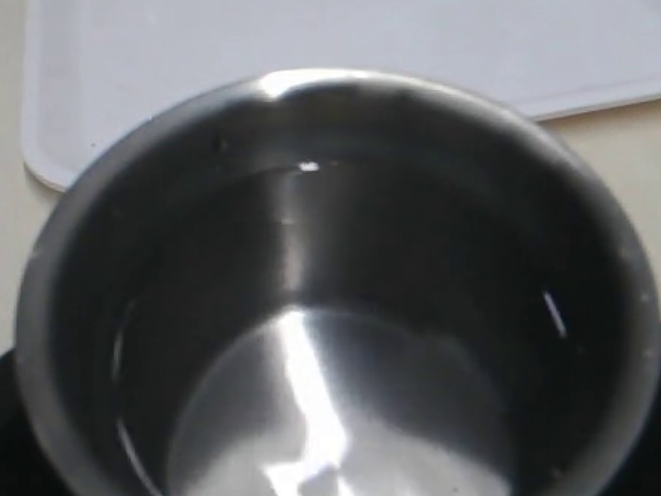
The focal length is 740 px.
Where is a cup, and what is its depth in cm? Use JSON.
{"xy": [128, 228], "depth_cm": 10.1}
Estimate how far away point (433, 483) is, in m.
0.107
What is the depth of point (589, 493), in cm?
6.8
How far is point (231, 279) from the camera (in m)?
0.119
